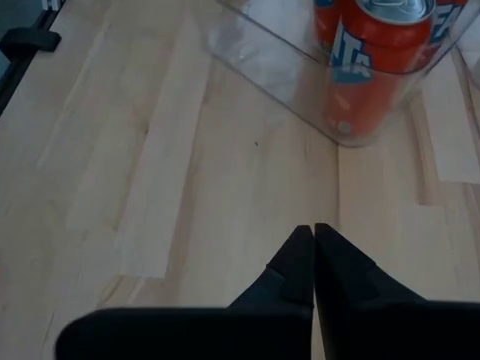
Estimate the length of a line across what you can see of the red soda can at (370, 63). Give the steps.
Actual span ≈ 5.5 cm
Opposite edges: (332, 54), (406, 72)
Span in pixels = √((406 − 332)² + (72 − 54)²) = 76 px
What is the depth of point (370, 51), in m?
0.22
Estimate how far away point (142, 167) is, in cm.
30.2
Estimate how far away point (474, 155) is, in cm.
31.5
